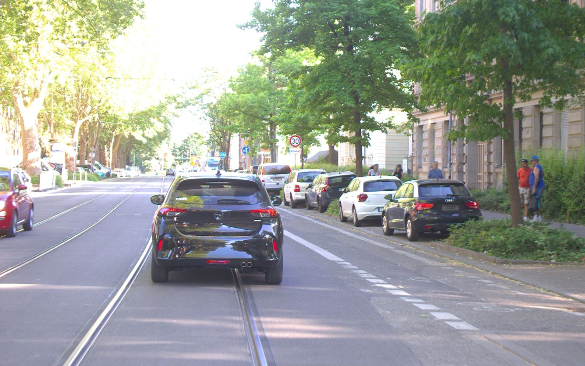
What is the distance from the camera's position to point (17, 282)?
13.4 m

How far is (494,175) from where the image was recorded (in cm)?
3942

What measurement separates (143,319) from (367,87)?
23.8 m

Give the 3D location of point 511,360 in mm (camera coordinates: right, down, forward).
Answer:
(1847, 1503, 8735)

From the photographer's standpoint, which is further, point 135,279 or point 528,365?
point 135,279

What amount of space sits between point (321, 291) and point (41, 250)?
290 inches

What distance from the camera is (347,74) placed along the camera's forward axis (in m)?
33.9

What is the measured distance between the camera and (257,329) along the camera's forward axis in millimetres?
9971

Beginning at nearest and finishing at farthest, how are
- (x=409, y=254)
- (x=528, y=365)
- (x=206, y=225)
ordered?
(x=528, y=365) < (x=206, y=225) < (x=409, y=254)

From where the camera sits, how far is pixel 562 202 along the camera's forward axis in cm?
2879

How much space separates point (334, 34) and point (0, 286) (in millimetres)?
22349

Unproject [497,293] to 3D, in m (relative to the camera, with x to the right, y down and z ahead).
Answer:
(2.76, 1.51, 13.94)

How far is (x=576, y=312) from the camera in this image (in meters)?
12.2

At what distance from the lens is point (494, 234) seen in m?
19.9

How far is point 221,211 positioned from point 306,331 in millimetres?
3261

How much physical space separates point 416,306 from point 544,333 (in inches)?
76.2

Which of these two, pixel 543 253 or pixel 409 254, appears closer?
pixel 543 253

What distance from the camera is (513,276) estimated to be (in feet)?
54.3

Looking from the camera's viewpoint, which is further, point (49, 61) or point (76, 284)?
point (49, 61)

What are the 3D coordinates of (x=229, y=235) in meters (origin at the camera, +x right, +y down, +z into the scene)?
(-0.74, 0.67, 12.58)

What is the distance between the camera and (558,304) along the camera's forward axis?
42.5ft

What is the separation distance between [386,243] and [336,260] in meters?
5.21

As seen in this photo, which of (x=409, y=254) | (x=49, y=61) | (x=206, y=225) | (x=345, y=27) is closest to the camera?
(x=206, y=225)
